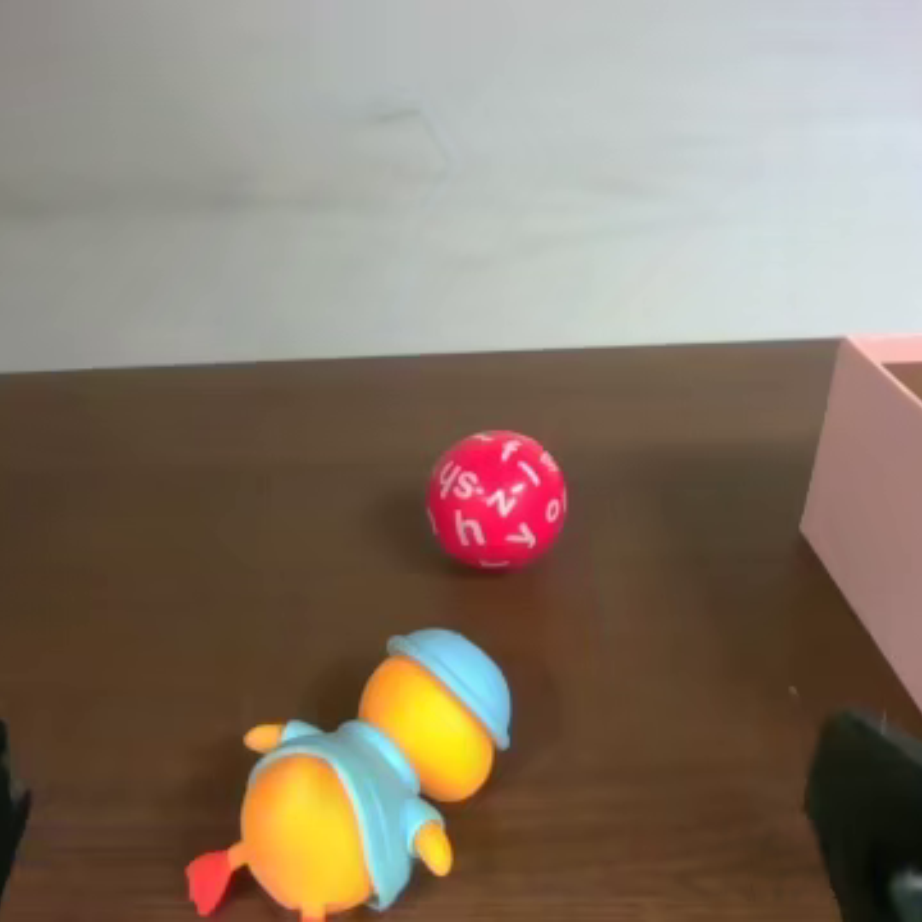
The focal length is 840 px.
Prompt: Which would a tape measure from the camera show a smaller reading for, the duck or the red ball?
Response: The duck

Prompt: In a horizontally flipped copy of this photo, is the duck to the left or right of the red ball?
Response: Right

Prompt: If the image is rotated 180 degrees, which side of the red ball does the duck end up on: right or left?
Response: Right

Prompt: If a background remover erased everything farther away than the nearer of the red ball and the duck, would the red ball survive?
Response: No

